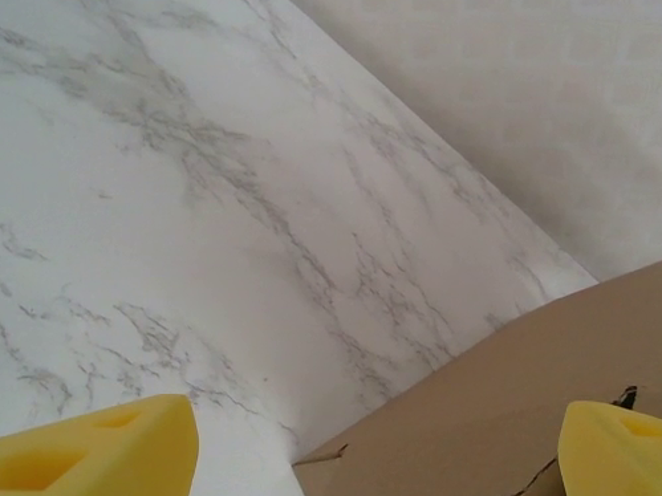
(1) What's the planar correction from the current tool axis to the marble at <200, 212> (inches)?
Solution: 4.6 inches to the left, then 2.5 inches down
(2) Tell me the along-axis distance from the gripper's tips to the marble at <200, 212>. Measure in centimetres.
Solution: approximately 23.7 centimetres
